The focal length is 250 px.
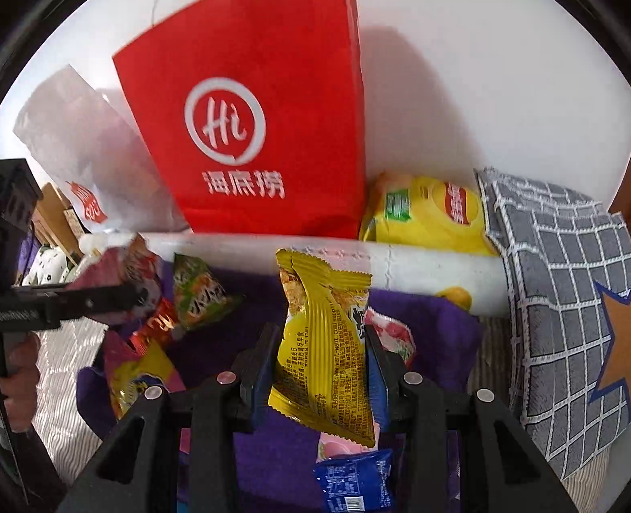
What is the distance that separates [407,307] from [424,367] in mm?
51

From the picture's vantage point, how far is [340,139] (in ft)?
0.547

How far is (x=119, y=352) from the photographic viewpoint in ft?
0.481

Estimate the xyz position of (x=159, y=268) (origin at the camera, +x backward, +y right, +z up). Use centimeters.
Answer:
(-16.0, -11.7, -0.8)

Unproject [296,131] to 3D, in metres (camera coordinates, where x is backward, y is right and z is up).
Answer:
(-0.170, -0.014, 0.094)

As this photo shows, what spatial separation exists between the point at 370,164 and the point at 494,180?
0.161m

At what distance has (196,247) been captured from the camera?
0.234 metres

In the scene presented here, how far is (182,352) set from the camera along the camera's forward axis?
0.203 metres

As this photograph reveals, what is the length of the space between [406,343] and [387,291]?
4.5 cm

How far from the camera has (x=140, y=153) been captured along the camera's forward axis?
25.4cm

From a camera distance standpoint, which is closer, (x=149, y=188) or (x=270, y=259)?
(x=270, y=259)

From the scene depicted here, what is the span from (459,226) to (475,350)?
129mm

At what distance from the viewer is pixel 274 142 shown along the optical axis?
0.183 metres

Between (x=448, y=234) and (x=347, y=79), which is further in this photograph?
(x=448, y=234)

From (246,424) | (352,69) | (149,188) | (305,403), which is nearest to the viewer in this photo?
(246,424)

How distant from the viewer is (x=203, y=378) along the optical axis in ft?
0.610

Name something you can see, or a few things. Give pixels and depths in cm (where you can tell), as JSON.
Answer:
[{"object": "blue packet", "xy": [355, 482]}, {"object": "yellow snack packet", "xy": [327, 349], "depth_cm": 9.0}, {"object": "yellow chips bag", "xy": [427, 215], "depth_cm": 23.7}, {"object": "pink packet", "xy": [125, 268], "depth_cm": 13.7}, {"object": "grey checked cushion", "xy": [557, 296]}]

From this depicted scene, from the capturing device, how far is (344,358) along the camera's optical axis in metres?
0.090
